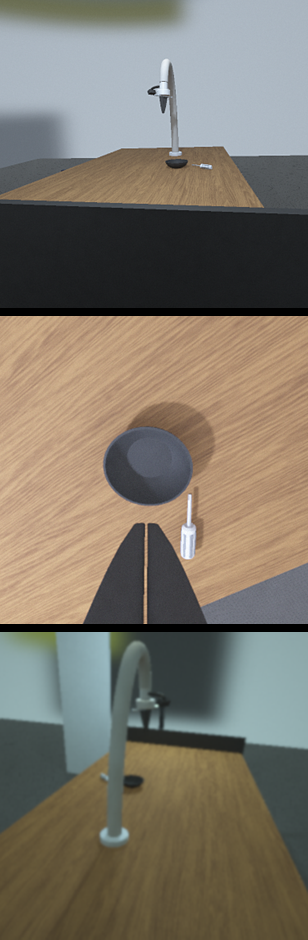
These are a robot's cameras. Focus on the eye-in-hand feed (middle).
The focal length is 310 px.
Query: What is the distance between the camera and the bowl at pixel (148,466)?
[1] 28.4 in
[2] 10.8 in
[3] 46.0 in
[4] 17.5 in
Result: 4
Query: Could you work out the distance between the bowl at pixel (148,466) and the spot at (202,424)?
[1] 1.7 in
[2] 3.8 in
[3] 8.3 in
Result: 2
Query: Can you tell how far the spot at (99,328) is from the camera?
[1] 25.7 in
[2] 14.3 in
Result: 2
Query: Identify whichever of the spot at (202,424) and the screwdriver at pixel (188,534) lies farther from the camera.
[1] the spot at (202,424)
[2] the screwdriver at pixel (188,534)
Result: 2
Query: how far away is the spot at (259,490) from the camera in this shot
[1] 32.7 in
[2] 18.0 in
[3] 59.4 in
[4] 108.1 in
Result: 2
